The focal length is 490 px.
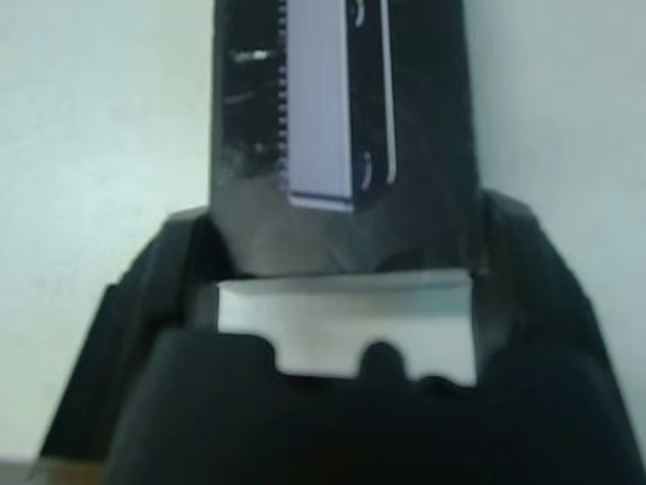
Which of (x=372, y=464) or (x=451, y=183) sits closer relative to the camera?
(x=372, y=464)

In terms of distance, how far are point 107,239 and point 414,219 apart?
0.093 meters

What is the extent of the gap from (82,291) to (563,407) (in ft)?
0.432

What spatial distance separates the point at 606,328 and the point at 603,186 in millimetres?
39

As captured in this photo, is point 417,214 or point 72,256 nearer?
point 417,214

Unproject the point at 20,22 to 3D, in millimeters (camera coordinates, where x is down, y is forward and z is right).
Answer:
(-67, 156, -92)

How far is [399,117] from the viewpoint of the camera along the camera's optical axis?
0.337ft

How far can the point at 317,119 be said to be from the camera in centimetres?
10.4

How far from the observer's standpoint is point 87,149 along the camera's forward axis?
0.150 meters

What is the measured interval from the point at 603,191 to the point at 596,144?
1.4cm

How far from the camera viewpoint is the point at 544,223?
13.5 centimetres

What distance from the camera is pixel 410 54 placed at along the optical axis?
105 millimetres

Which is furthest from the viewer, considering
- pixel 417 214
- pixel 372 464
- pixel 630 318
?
pixel 630 318

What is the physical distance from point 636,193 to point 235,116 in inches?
4.35

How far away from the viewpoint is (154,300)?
0.078m

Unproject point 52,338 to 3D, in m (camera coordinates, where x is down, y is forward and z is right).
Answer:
(0.027, 0.142, -0.076)

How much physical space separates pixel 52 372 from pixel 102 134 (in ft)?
0.228

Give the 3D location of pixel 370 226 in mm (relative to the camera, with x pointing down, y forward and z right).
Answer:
(-3, 99, 10)

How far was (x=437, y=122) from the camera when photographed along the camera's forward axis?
3.99 inches

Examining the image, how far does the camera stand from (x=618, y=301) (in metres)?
0.130

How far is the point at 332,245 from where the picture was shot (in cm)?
9.9

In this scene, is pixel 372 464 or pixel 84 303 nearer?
pixel 372 464

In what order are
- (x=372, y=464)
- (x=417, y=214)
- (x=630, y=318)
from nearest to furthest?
1. (x=372, y=464)
2. (x=417, y=214)
3. (x=630, y=318)
